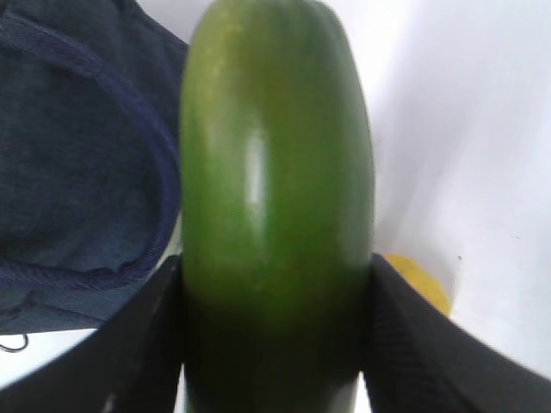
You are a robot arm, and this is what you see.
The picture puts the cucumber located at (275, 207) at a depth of 3.2 inches.
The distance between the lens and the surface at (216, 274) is 3.4 inches.
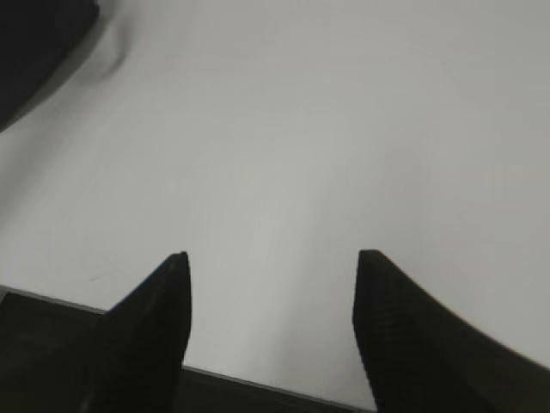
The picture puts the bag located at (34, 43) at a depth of 18.9 inches.
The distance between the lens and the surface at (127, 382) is 2.8 inches.
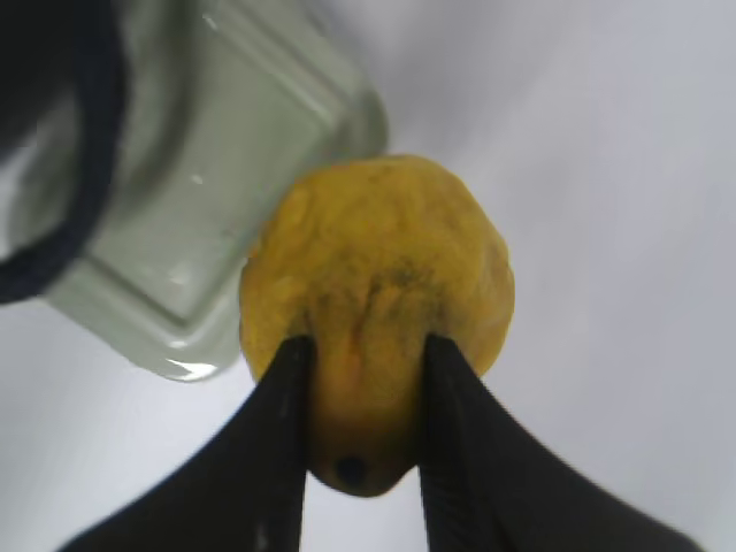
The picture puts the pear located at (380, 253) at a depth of 4.5 inches.
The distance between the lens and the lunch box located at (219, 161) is 8.1 inches.
